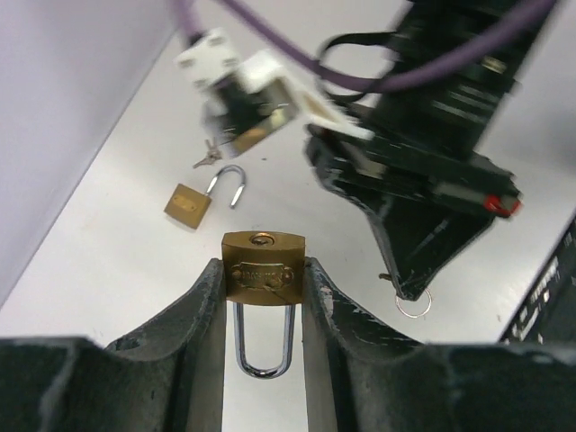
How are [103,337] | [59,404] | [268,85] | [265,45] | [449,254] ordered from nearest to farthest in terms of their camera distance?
[59,404]
[268,85]
[449,254]
[103,337]
[265,45]

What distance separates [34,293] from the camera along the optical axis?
68.1 cm

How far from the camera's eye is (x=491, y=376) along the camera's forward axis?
0.106 feet

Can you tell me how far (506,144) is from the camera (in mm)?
432

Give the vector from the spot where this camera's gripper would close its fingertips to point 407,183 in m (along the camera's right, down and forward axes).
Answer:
(0.066, -0.035, 0.042)

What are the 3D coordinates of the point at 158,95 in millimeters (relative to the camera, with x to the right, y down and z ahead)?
(-237, -220, 701)

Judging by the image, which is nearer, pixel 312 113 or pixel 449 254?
pixel 312 113

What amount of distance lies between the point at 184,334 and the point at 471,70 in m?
0.16

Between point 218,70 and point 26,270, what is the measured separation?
0.75 meters

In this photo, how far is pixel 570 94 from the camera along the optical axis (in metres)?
0.42

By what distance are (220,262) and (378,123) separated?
3.96 inches

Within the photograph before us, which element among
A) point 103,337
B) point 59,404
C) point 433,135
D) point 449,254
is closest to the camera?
point 59,404

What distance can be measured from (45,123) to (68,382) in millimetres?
767

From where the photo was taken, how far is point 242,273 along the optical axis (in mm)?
139

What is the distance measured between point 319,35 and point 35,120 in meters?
0.49

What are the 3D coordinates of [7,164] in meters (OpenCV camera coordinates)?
(-0.479, -0.089, 0.639)

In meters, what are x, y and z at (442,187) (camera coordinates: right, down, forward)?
(0.072, -0.013, 0.186)

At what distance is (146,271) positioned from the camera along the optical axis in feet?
1.93

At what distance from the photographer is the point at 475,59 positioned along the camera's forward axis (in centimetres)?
16.6

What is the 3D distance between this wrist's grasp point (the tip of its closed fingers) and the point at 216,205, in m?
0.43

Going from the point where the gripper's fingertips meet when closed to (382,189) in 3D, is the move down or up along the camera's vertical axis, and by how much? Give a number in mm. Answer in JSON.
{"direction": "up", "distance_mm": 32}

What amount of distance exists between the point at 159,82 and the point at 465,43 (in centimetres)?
65.4

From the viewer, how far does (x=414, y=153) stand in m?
0.17

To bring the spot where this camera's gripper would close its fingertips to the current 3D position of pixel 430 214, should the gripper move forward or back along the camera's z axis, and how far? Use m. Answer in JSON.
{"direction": "forward", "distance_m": 0.066}

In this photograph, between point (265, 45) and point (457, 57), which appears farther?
point (265, 45)

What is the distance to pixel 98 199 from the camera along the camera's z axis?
685 millimetres

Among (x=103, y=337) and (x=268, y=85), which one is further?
(x=103, y=337)
